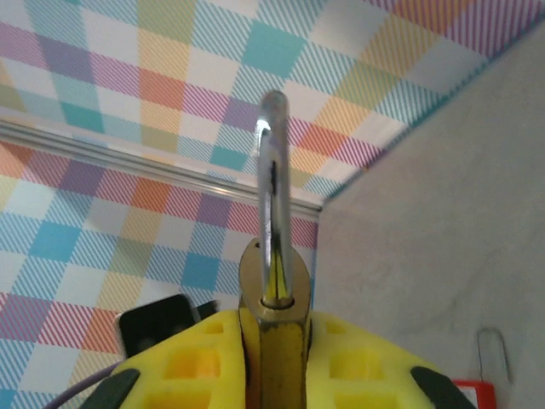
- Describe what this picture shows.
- Yellow gripper fingers hold a brass-coloured padlock with a silver shackle, against a colourful checked covering and a plain grey surface.
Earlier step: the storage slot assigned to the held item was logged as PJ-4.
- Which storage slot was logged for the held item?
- The storage slot logged for the held item was PJ-4.
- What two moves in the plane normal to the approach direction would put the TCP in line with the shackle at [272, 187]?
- Left 1 millimeter; up 47 millimeters
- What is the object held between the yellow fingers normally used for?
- Locking things shut
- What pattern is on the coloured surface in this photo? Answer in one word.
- Plaid
